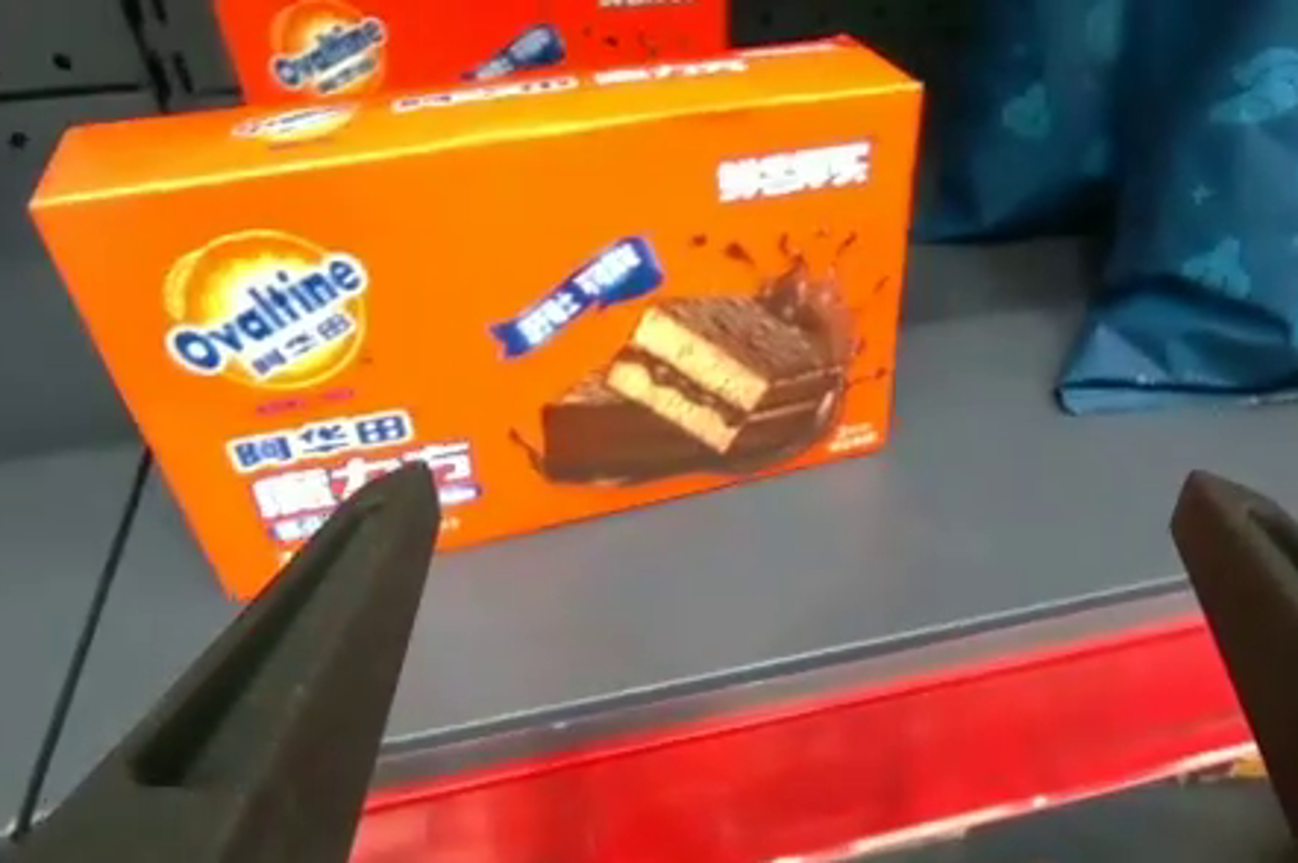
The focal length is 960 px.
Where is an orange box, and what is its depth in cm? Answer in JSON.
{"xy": [535, 283], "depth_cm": 23.7}
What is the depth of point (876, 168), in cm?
24.8
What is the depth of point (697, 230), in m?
0.243
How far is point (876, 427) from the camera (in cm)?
30.5
